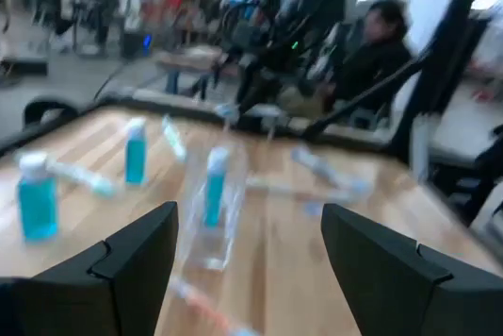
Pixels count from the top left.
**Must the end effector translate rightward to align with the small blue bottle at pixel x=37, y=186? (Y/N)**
N

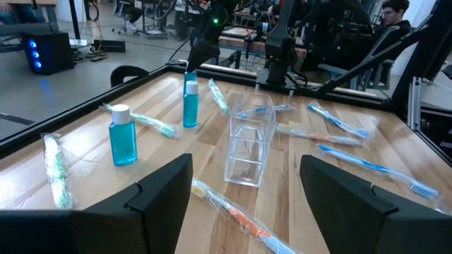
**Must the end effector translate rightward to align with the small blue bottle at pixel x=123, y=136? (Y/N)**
N

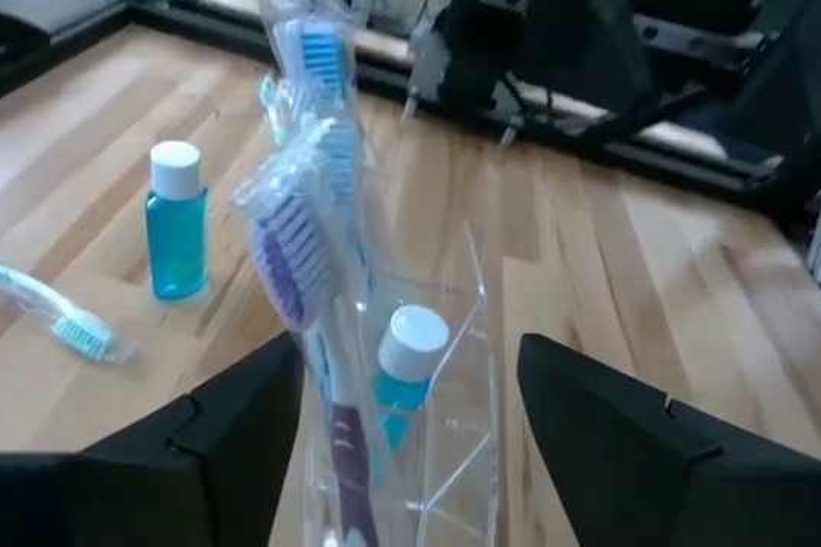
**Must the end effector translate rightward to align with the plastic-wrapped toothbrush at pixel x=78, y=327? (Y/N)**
N

